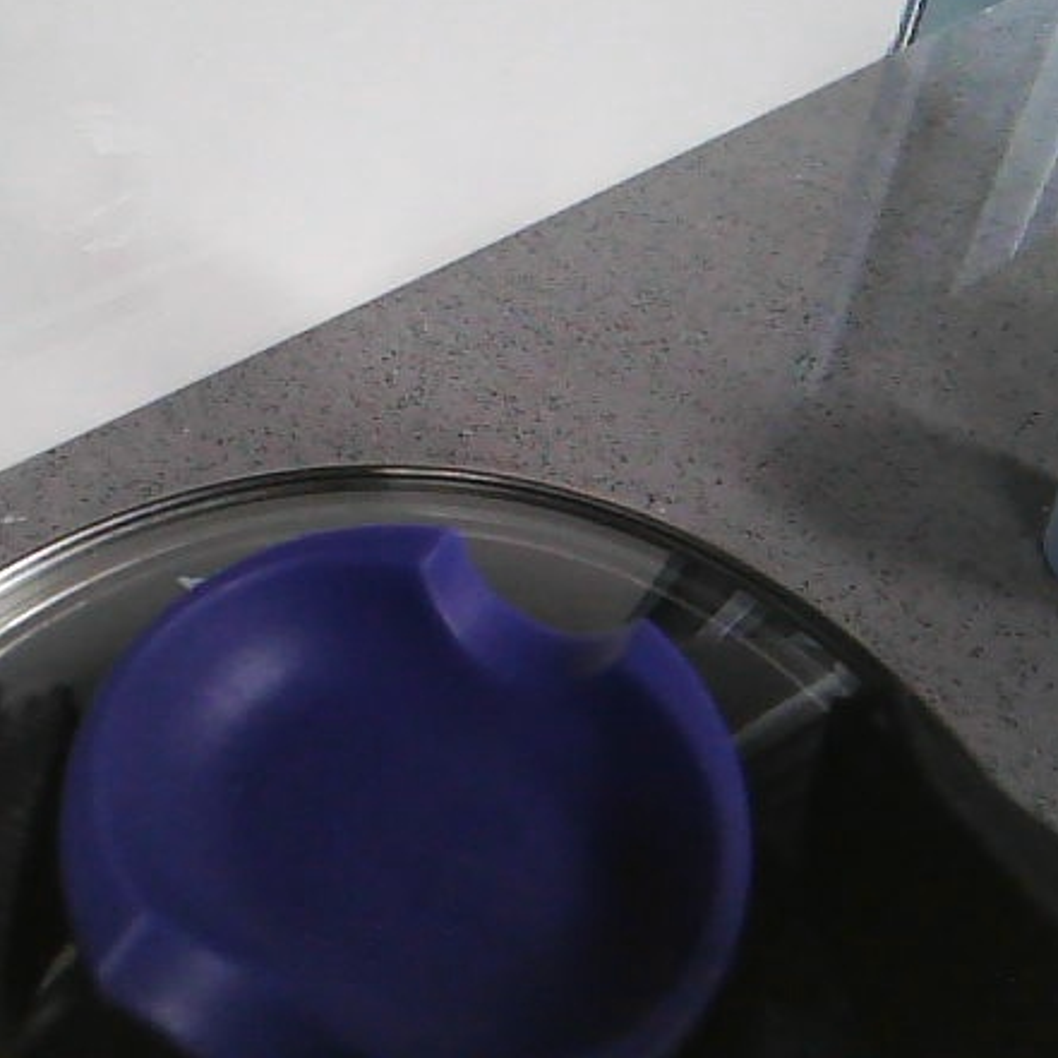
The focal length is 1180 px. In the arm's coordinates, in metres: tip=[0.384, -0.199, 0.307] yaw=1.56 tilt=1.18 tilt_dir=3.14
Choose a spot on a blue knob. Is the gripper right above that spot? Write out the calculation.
Blue knob: pixel (411, 797)
Where the gripper would land: (455, 774)
Error right in the image ≈ -0.005 m
Error up in the image ≈ -0.002 m
Image right, in the arm's axes = (cos(yaw), sin(yaw)) = (cos(1.56), sin(1.56)) = (0.011, 1.000)
Image up, in the arm's axes = (-sin(yaw), cos(yaw)) = (-1.000, 0.011)
Move = error right · image right + error up · image up = -0.005 · (0.011, 1.000) + (-0.002) · (-1.000, 0.011) = (0.002, -0.005) m
Goal = tip + move = (0.384, -0.199) + (0.002, -0.005) = (0.386, -0.204) m
Distance to move = √(0.002² + (-0.005)²) = 0.005 m
Lined up (within 0.02 m)? 0.005 < 0.02, so yes
